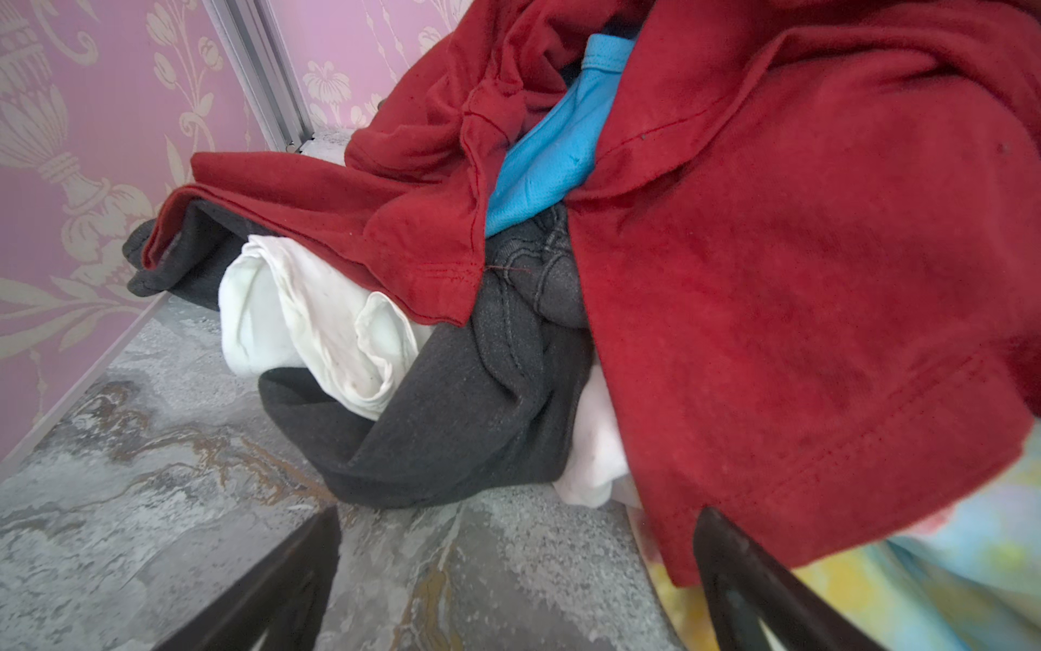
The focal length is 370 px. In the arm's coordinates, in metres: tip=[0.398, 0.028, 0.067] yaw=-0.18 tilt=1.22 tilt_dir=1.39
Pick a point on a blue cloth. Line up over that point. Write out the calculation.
Blue cloth: at (547, 166)
Going straight down, the gripper lands at: (509, 578)
Error right in the picture ≈ 0.014 m
Error up in the picture ≈ 0.129 m
Picture right, in the arm's axes = (cos(yaw), sin(yaw)) = (cos(-0.18), sin(-0.18)) = (0.984, -0.179)
Picture up, in the arm's axes = (-sin(yaw), cos(yaw)) = (0.179, 0.984)
Move = error right × picture right + error up × picture up = 0.014 × (0.984, -0.179) + 0.129 × (0.179, 0.984) = (0.037, 0.124) m
Goal = tip + move = (0.398, 0.028) + (0.037, 0.124) = (0.435, 0.152) m
Length of the move = √(0.037² + 0.124²) = 0.129 m
Lined up before the move (within 0.02 m)? 0.129 ≥ 0.02, so no
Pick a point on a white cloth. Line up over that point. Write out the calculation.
White cloth: at (298, 317)
Going straight down, the gripper lands at: (509, 578)
Error right in the picture ≈ -0.075 m
Error up in the picture ≈ 0.061 m
Picture right, in the arm's axes = (cos(yaw), sin(yaw)) = (cos(-0.18), sin(-0.18)) = (0.984, -0.179)
Picture up, in the arm's axes = (-sin(yaw), cos(yaw)) = (0.179, 0.984)
Move = error right × picture right + error up × picture up = -0.075 × (0.984, -0.179) + 0.061 × (0.179, 0.984) = (-0.063, 0.073) m
Goal = tip + move = (0.398, 0.028) + (-0.063, 0.073) = (0.335, 0.101) m
Length of the move = √((-0.063)² + 0.073²) = 0.096 m
Lined up before the move (within 0.02 m)? 0.096 ≥ 0.02, so no
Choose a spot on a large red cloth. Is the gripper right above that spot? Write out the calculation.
Large red cloth: at (804, 209)
Going straight down, the gripper lands at: (509, 578)
Error right in the picture ≈ 0.090 m
Error up in the picture ≈ 0.073 m
Picture right, in the arm's axes = (cos(yaw), sin(yaw)) = (cos(-0.18), sin(-0.18)) = (0.984, -0.179)
Picture up, in the arm's axes = (-sin(yaw), cos(yaw)) = (0.179, 0.984)
Move = error right × picture right + error up × picture up = 0.090 × (0.984, -0.179) + 0.073 × (0.179, 0.984) = (0.102, 0.056) m
Goal = tip + move = (0.398, 0.028) + (0.102, 0.056) = (0.500, 0.084) m
Length of the move = √(0.102² + 0.056²) = 0.116 m
Lined up (within 0.02 m)? 0.116 ≥ 0.02, so no
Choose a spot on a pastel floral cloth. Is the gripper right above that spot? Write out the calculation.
Pastel floral cloth: at (941, 588)
Going straight down, the gripper lands at: (509, 578)
Error right in the picture ≈ 0.127 m
Error up in the picture ≈ -0.008 m
Picture right, in the arm's axes = (cos(yaw), sin(yaw)) = (cos(-0.18), sin(-0.18)) = (0.984, -0.179)
Picture up, in the arm's axes = (-sin(yaw), cos(yaw)) = (0.179, 0.984)
Move = error right × picture right + error up × picture up = 0.127 × (0.984, -0.179) + (-0.008) × (0.179, 0.984) = (0.124, -0.031) m
Goal = tip + move = (0.398, 0.028) + (0.124, -0.031) = (0.522, -0.003) m
Length of the move = √(0.124² + (-0.031)²) = 0.128 m
Lined up (within 0.02 m)? 0.128 ≥ 0.02, so no
